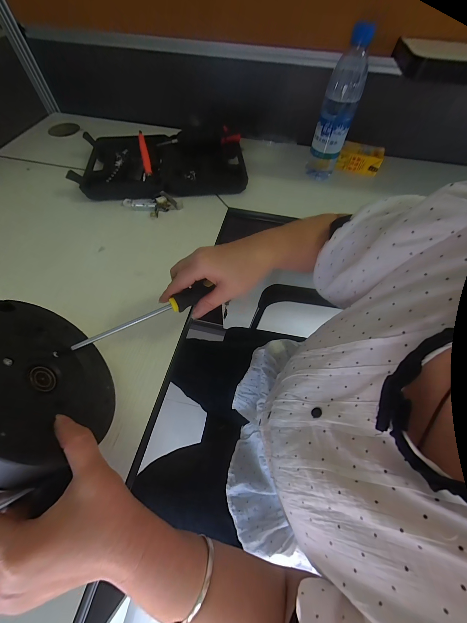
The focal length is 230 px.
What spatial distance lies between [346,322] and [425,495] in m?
0.16

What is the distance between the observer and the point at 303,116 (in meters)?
0.54

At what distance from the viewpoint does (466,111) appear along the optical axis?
42.6cm

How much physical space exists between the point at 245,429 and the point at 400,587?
354 millimetres

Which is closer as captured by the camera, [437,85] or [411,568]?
[411,568]

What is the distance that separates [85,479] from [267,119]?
72.9cm

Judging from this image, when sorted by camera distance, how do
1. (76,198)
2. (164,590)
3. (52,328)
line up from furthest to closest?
(76,198) > (52,328) > (164,590)

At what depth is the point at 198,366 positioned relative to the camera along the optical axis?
22.31 inches

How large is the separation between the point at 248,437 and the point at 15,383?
15.71 inches

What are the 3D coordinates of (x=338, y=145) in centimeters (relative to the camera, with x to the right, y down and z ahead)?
(21.2, -33.4, 46.5)

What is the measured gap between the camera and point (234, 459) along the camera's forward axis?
44.5 centimetres

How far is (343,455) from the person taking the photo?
0.20m

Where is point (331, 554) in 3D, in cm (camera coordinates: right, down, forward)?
(7.8, 19.2, 18.3)

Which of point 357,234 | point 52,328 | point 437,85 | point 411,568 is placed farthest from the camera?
point 437,85

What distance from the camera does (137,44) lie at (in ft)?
1.69

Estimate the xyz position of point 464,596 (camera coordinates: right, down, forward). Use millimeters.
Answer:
(122, 150, 122)

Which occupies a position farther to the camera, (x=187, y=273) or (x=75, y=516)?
(x=187, y=273)

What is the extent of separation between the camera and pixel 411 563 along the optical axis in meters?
0.14

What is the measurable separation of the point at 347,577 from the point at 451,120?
72.7 cm

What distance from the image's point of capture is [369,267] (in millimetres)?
245

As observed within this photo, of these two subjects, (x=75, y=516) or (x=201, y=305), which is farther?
(x=201, y=305)

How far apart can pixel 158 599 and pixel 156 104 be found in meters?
0.89

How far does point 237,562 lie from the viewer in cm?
22.9
